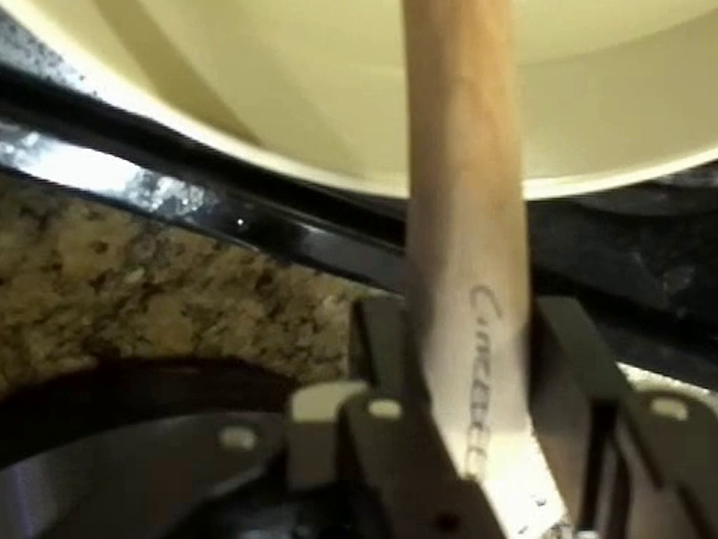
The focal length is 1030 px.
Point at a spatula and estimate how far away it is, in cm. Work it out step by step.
Pixel: (460, 56)
Edges: (410, 158), (520, 150)
Span in the image = sqrt((520 - 410)^2 + (158 - 150)^2) = 110 px
True span: about 1.7 cm
Distance = focal length * true span / span in the image = 1030 * 1.7 / 110 = 15.9 cm
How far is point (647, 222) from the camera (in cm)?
34.3
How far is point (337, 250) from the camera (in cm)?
29.2
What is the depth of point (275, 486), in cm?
11.8
